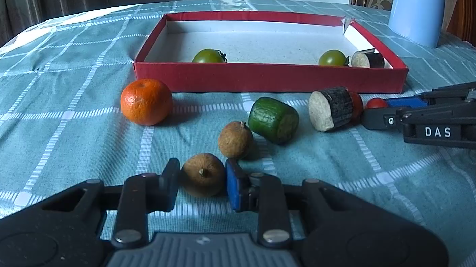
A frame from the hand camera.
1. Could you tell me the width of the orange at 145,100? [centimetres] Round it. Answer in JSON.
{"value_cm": 4}
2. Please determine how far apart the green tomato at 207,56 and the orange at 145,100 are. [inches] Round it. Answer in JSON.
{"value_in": 3}
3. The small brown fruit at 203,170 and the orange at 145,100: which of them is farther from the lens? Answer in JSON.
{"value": "orange"}
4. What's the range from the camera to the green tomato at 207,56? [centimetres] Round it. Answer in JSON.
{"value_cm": 25}
